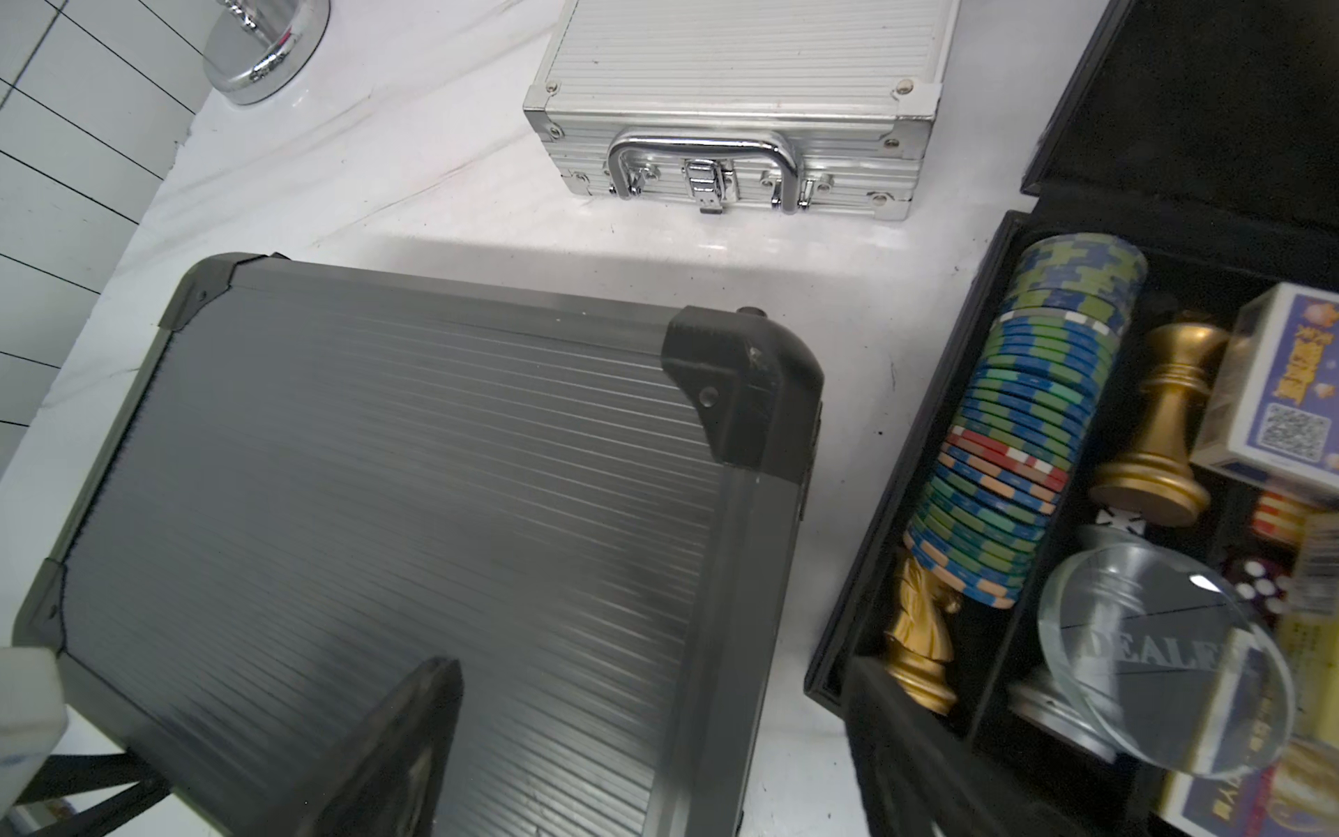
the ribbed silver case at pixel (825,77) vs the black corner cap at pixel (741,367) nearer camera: the black corner cap
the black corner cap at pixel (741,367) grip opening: 5cm
